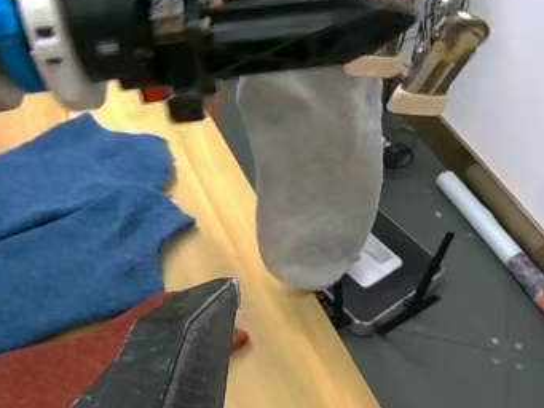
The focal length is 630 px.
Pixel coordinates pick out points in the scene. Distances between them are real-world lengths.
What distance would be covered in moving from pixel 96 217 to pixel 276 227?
0.14m

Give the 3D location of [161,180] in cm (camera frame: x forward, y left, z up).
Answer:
(47.0, 7.9, 1.6)

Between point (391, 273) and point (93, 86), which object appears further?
point (391, 273)

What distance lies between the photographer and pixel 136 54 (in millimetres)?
208

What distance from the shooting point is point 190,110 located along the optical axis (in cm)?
23.0

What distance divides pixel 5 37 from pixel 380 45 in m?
0.12

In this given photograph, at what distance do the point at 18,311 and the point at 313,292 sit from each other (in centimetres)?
17.7

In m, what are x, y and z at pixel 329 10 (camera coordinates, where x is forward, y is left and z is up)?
(0.201, -0.019, 0.062)

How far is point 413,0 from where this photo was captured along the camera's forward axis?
21.3 cm

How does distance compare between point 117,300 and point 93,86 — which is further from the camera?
point 117,300

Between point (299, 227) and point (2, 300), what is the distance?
178 millimetres

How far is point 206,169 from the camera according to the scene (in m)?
0.49

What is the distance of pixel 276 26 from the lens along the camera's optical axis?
0.20 m

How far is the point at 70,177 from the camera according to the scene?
0.46 metres

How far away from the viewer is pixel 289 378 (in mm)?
362

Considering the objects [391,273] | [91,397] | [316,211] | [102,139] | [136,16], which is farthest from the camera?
[391,273]

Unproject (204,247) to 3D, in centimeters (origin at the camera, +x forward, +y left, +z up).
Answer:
(43.2, 4.4, -3.0)

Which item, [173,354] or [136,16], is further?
[136,16]

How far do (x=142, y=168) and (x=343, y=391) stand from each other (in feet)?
0.74

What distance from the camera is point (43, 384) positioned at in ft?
1.13

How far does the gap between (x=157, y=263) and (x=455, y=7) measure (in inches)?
9.82

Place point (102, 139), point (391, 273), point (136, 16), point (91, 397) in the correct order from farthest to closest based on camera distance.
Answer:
point (391, 273)
point (102, 139)
point (136, 16)
point (91, 397)

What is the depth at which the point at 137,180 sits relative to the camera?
468 mm
